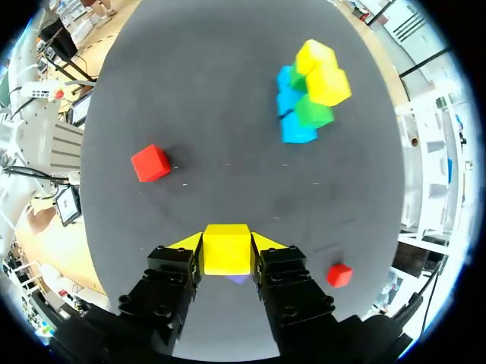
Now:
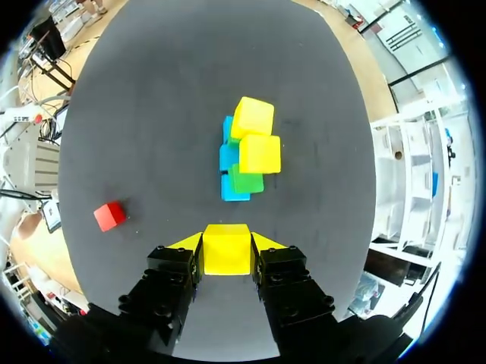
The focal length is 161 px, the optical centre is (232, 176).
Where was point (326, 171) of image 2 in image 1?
[366, 130]
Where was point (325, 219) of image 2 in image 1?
[371, 177]
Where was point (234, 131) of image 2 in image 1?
[303, 66]
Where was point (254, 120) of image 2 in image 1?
[322, 56]
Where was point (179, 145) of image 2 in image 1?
[237, 90]
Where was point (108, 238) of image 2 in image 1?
[142, 198]
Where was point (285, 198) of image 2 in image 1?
[338, 149]
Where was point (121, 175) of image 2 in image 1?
[169, 120]
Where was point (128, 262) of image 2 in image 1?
[166, 229]
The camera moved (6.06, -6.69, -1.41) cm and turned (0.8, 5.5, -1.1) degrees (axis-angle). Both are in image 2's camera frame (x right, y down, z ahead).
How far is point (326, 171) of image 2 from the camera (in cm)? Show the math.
Match in image 1: (366, 130)
Lens distortion: too large to triangulate
Depth by eye ≈ 24.2 cm
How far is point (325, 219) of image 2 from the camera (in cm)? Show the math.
Match in image 1: (371, 177)
Lens distortion: too large to triangulate
Depth by eye ≈ 24.0 cm
